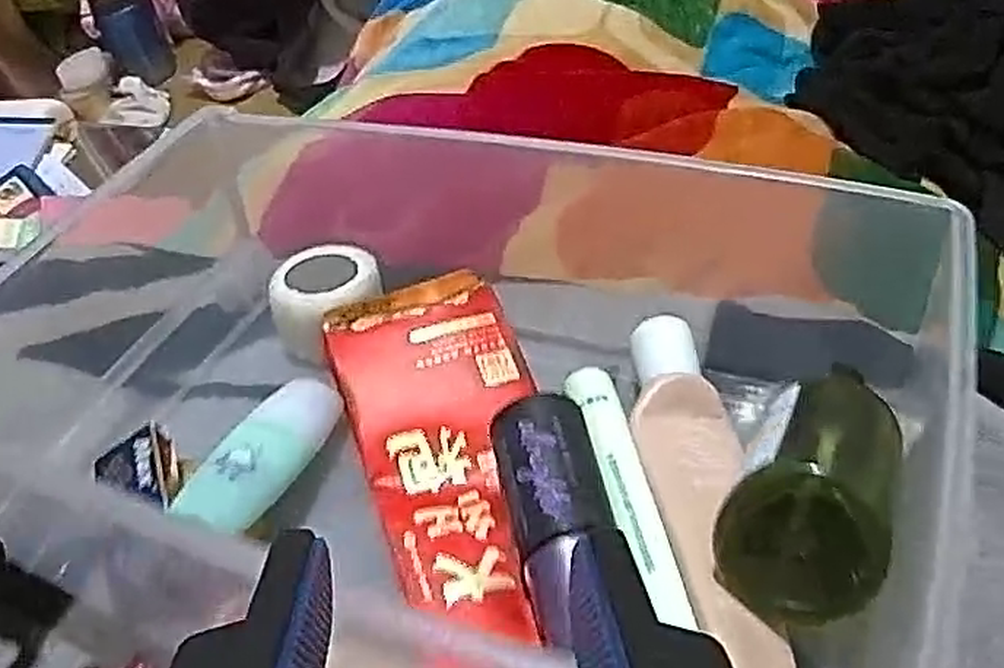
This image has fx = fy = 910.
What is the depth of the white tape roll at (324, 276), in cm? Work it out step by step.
Real size ~ 4.3 cm
Edge pixels: (280, 345), (356, 246)
Size in the image = sqrt((356 - 280)**2 + (345 - 246)**2) = 125 px
Depth = focal length * real size / size in the image = 910 * 4.3 / 125 = 31.3 cm
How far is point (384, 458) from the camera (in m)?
0.252
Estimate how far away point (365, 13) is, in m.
0.948
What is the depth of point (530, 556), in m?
0.210
